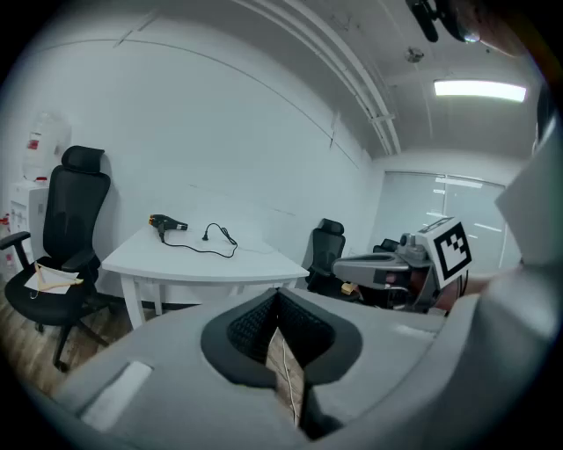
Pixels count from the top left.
Seen from the camera, which is farther off, point x=288, y=104 or point x=307, y=299?
1. point x=288, y=104
2. point x=307, y=299
1. point x=288, y=104

please estimate depth for point x=314, y=279
1. 133.9 centimetres
2. 56.5 centimetres
3. 86.9 centimetres
1. 133.9 centimetres

How far away does point x=384, y=142 sit from the point where this was shot?
1. 182.9 centimetres
2. 320.5 centimetres
3. 59.6 centimetres
4. 104.4 centimetres
1. 182.9 centimetres

Is point x=211, y=268 less than 100 centimetres away from where the picture was taken?
1. Yes
2. No
1. Yes

Which is closest to the camera between point x=251, y=297 and point x=250, y=219?
1. point x=251, y=297
2. point x=250, y=219
1. point x=251, y=297

Estimate how far point x=307, y=299 lies from point x=251, y=297 in the physical scene.
1. 4.0 centimetres
2. 6.1 centimetres
1. 4.0 centimetres

